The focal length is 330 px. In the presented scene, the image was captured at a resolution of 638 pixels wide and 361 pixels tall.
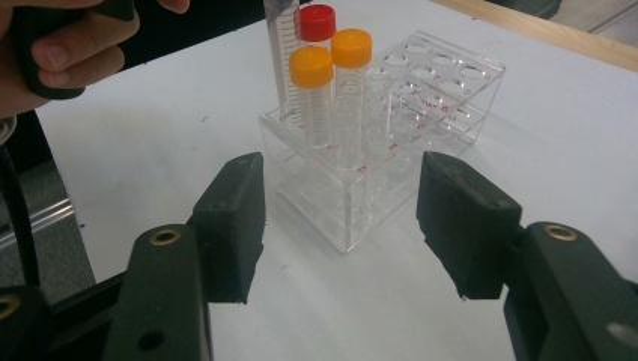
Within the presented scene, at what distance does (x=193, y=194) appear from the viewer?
0.261 metres

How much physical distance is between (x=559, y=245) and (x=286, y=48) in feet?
0.494

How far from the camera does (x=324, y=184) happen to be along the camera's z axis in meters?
0.189

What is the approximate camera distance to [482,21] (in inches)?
16.41

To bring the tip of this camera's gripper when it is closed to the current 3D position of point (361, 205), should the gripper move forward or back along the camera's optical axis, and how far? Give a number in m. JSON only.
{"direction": "forward", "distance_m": 0.086}

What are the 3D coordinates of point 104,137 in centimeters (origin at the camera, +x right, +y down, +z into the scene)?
(-20.6, -4.1, 31.3)

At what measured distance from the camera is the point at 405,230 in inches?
8.95

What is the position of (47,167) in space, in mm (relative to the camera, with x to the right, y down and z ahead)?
(-1007, -47, 1205)

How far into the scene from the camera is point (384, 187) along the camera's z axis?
0.219 meters

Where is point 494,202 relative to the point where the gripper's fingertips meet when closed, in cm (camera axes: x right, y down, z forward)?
(3.2, -0.1, -3.6)

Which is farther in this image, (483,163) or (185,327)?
(483,163)

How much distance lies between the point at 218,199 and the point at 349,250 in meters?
0.154

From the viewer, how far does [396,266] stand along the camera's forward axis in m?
0.211

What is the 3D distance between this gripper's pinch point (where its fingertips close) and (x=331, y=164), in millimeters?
67

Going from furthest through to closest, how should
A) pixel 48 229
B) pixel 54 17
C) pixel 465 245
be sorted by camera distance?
pixel 48 229, pixel 54 17, pixel 465 245

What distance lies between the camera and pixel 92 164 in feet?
0.951

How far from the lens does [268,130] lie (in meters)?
0.208

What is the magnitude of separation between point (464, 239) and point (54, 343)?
0.090m

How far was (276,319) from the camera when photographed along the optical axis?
0.195 meters

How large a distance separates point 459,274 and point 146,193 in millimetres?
252

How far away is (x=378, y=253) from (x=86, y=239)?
214 mm

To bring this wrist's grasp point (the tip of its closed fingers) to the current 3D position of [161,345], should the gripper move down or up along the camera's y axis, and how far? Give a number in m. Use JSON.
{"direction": "down", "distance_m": 0.018}

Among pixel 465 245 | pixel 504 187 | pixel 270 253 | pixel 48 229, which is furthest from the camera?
pixel 48 229

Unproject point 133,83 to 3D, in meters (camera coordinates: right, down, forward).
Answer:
(-0.212, -0.111, 0.371)

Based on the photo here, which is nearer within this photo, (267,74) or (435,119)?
(435,119)

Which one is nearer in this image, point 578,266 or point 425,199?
point 578,266

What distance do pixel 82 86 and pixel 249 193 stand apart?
0.486 ft
